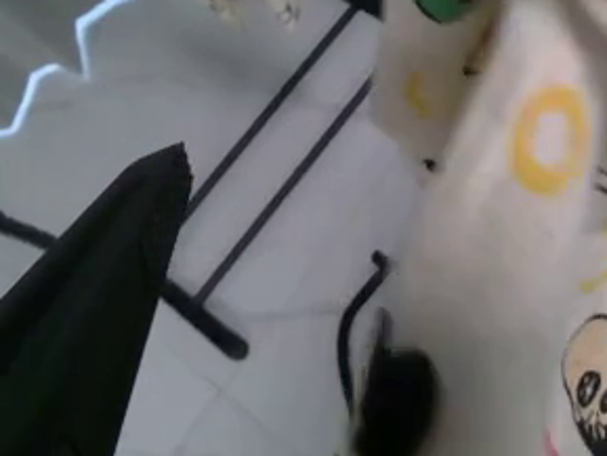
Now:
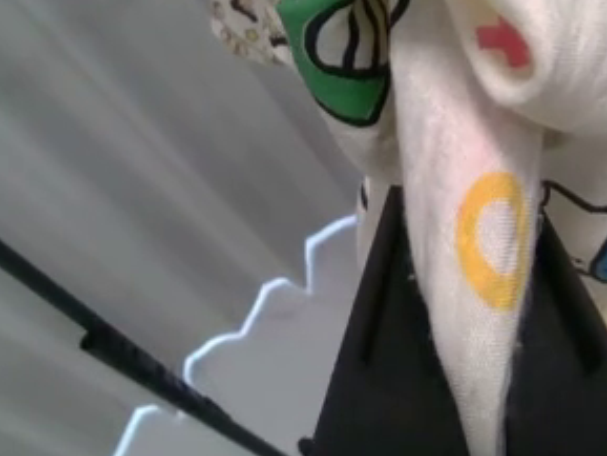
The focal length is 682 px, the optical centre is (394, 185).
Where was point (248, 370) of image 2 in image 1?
[27, 166]
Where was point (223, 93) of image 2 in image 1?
out of view
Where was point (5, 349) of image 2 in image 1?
out of view
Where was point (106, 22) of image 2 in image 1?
out of view
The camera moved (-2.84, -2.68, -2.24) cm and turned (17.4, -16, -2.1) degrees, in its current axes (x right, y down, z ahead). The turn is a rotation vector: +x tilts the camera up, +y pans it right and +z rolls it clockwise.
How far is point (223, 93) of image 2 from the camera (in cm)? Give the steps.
Match in image 1: out of view, so can't triangulate
Estimated depth ≈ 137.0 cm
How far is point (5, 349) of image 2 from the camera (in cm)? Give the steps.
Match in image 1: out of view, so can't triangulate
Estimated depth ≈ 126.0 cm
